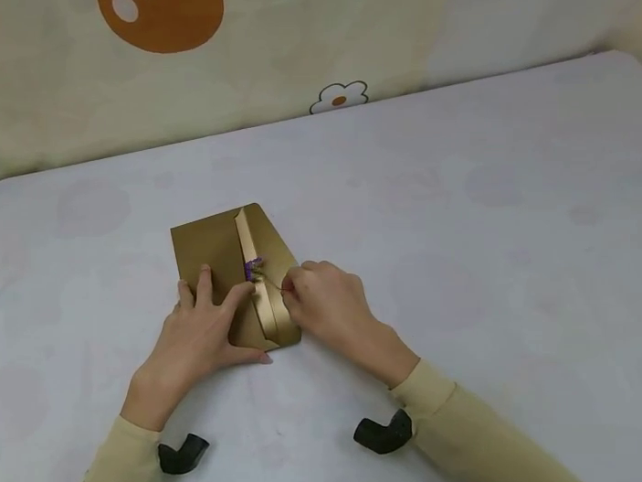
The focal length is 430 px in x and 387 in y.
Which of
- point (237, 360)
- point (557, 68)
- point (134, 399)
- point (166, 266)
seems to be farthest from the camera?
point (557, 68)

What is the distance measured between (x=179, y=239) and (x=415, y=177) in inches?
13.24

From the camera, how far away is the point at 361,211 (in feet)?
1.923

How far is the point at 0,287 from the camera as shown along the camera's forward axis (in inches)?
21.24

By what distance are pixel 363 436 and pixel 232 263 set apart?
0.271 metres

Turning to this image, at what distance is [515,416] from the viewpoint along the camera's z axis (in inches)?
18.48

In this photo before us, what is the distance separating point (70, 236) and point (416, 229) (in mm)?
481

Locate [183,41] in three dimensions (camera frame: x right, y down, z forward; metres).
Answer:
(-0.160, -0.258, 0.489)

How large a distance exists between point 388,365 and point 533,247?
267mm

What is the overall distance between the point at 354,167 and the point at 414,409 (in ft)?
1.184

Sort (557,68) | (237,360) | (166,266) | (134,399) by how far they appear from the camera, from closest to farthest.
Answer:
(134,399) < (237,360) < (166,266) < (557,68)

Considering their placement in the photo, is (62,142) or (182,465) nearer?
(182,465)

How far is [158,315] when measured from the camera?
53.5 centimetres

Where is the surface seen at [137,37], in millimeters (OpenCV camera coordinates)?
(-210, -260, 476)

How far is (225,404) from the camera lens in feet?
1.602

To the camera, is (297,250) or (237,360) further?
(297,250)

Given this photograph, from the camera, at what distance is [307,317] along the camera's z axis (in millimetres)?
440

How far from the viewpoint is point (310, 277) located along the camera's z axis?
1.462 ft

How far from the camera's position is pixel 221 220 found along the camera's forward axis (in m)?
0.575

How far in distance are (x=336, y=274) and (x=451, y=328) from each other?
0.163 meters

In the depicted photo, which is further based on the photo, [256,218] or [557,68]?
[557,68]

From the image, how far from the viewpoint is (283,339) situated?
51.5 cm

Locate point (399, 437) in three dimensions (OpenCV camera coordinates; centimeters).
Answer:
(7.1, 20.0, 39.7)
